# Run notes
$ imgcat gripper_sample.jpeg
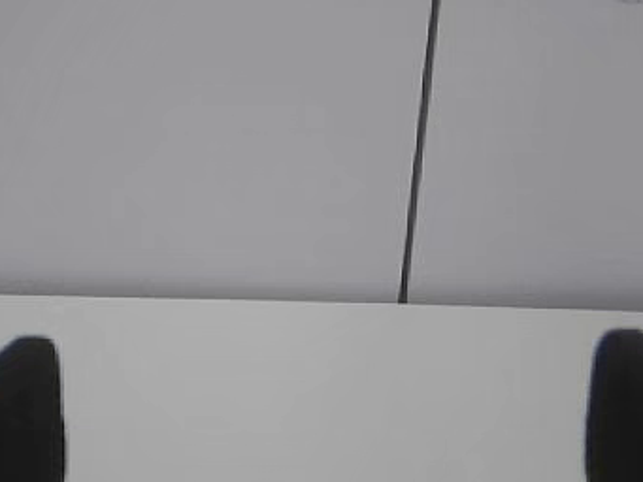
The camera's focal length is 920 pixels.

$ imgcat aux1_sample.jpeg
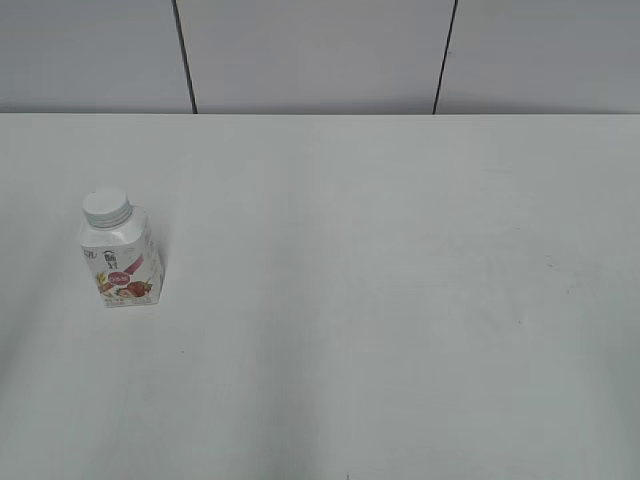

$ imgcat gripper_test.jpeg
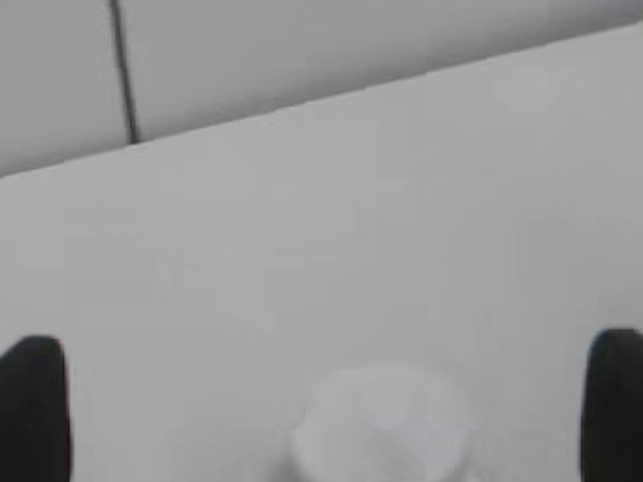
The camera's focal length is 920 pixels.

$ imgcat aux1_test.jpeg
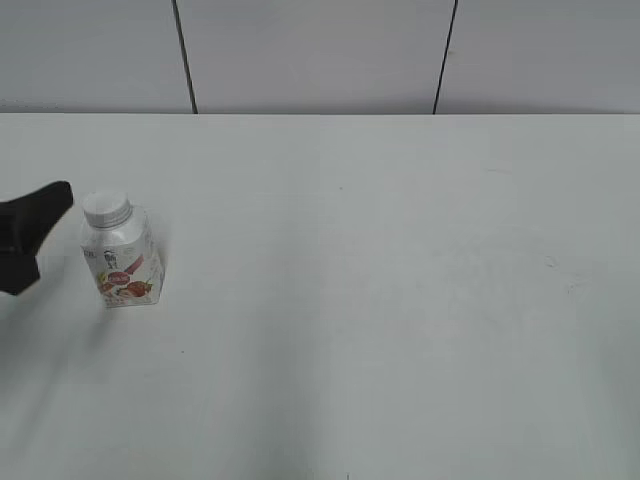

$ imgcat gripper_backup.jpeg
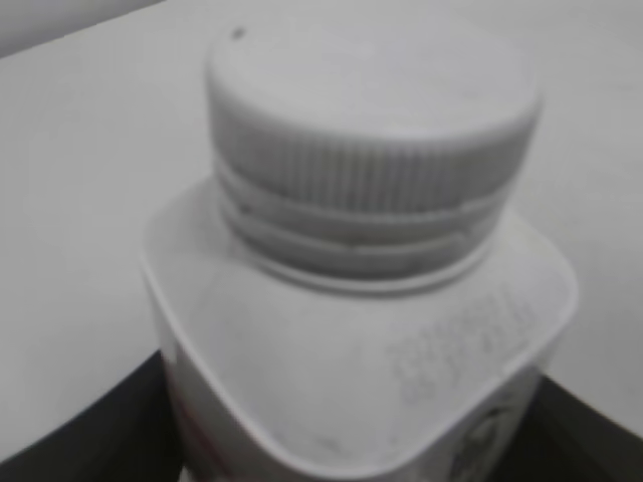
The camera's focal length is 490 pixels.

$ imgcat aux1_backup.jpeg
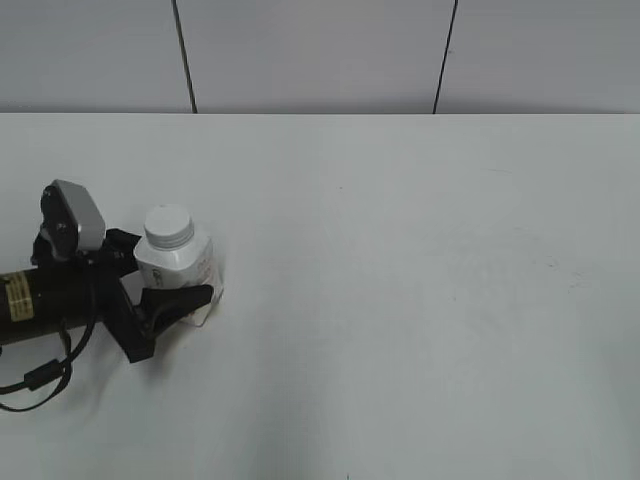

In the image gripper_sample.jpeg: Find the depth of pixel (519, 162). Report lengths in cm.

63.0 cm.

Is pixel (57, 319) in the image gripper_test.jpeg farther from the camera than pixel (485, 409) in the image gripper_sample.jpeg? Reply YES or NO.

NO.

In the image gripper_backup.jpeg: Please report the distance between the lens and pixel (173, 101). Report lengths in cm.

31.2 cm.

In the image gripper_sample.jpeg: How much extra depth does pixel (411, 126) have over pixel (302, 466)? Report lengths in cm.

9.4 cm.

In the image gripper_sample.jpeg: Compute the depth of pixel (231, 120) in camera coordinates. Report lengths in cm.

60.7 cm.

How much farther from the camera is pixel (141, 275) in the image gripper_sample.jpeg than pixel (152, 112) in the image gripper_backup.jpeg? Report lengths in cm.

36.4 cm.

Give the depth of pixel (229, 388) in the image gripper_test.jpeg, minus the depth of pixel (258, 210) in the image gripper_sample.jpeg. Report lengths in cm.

-28.8 cm.

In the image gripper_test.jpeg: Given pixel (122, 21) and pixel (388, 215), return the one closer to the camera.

Pixel (388, 215).

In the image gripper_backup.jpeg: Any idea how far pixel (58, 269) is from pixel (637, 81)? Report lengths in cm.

36.0 cm.

